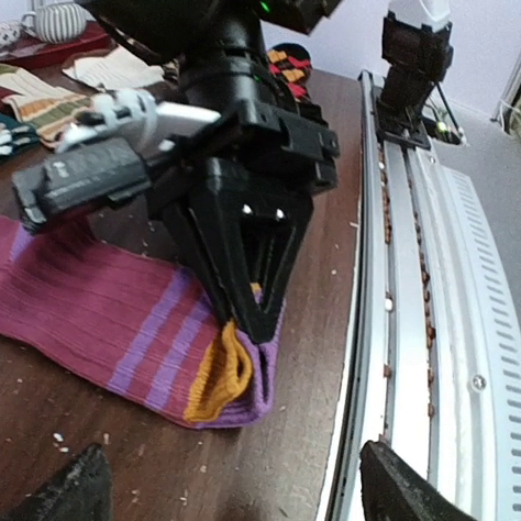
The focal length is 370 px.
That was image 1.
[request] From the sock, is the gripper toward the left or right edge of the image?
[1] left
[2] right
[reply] 2
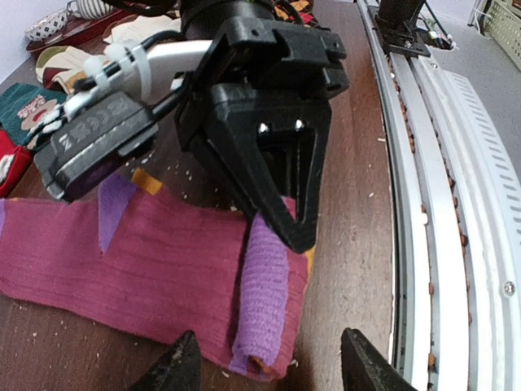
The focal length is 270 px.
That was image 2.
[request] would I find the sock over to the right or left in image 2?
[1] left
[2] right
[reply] 1
